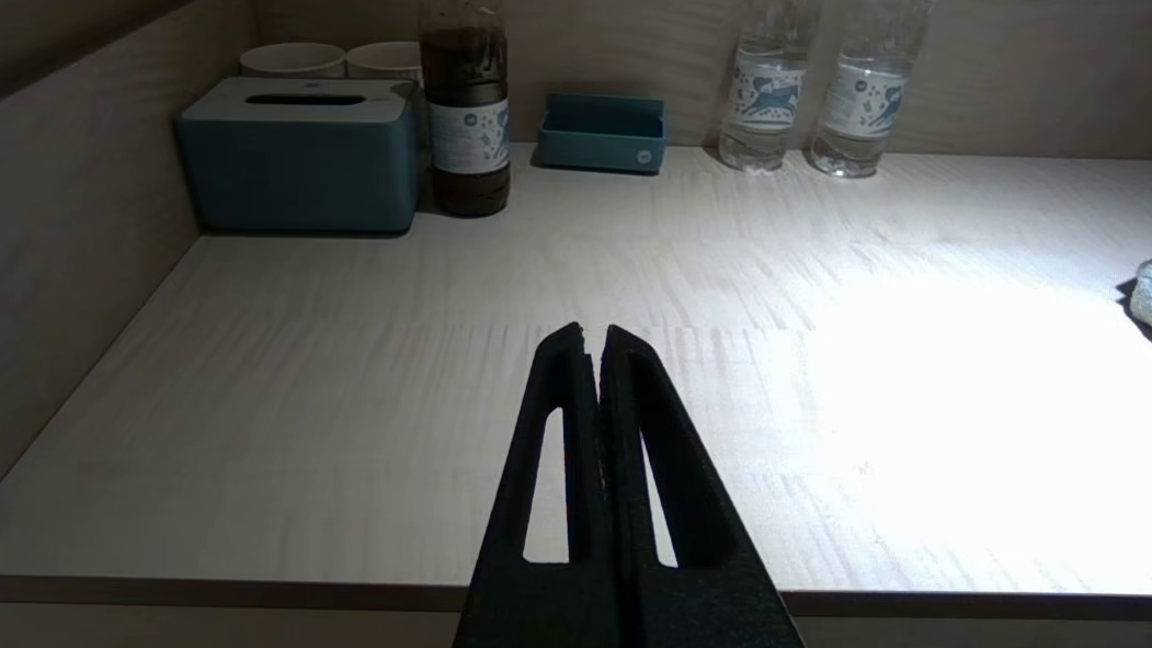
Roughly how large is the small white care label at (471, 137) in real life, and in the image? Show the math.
Real size ≈ 6.0 cm
Edges: (431, 139), (508, 136)
Apparent size = √((508 - 431)² + (139 - 136)²) = 77 px
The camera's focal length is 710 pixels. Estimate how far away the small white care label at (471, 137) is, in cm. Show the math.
Distance from the camera = focal length × real size / apparent size = 710 × 6.0 / 77 = 55.3 cm
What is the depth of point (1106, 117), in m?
0.701
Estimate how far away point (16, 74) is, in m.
0.368
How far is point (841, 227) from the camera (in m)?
0.591
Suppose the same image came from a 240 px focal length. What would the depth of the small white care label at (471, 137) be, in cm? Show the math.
Distance from the camera = focal length × real size / apparent size = 240 × 6.0 / 77 = 18.7 cm
